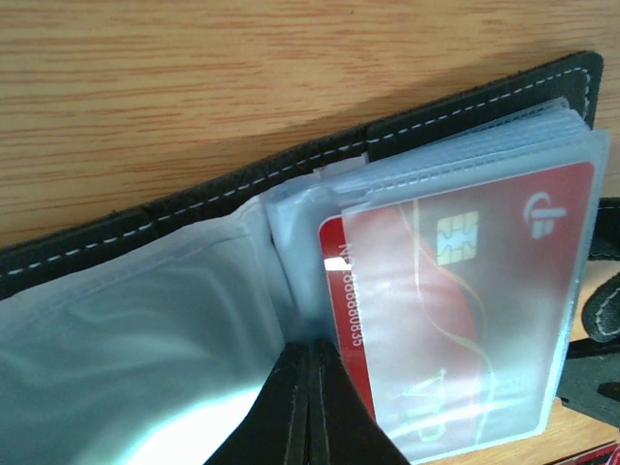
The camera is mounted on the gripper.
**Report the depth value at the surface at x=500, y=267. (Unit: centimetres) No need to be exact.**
The depth is 8 centimetres.

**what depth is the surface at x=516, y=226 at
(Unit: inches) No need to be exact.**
I'd estimate 3 inches.

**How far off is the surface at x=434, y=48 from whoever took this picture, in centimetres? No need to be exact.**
Roughly 7 centimetres from the viewpoint.

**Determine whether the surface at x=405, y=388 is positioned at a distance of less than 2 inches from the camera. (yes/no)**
no

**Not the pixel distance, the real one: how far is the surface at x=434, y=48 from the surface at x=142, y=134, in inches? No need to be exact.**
approx 2 inches

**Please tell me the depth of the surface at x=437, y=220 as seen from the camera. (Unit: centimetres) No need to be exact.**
Roughly 7 centimetres from the viewpoint.

